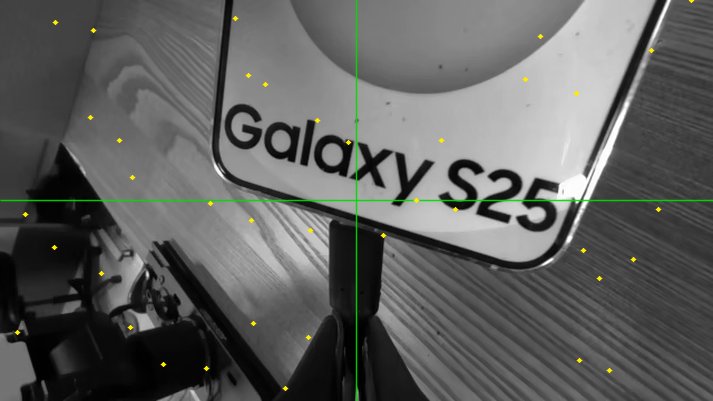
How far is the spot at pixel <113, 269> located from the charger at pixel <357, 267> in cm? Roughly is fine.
262 centimetres
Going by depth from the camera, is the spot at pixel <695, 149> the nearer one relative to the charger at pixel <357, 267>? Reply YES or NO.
NO
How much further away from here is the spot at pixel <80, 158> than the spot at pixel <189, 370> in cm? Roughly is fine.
29 centimetres
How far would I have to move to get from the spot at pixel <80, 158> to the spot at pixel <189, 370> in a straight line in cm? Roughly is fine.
48 centimetres
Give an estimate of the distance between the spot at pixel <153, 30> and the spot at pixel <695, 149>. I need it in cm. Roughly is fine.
59 centimetres
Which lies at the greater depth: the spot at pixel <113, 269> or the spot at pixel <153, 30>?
the spot at pixel <113, 269>
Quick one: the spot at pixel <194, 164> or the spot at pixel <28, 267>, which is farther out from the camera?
the spot at pixel <28, 267>
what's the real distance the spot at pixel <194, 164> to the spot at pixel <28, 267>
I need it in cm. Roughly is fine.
244 centimetres
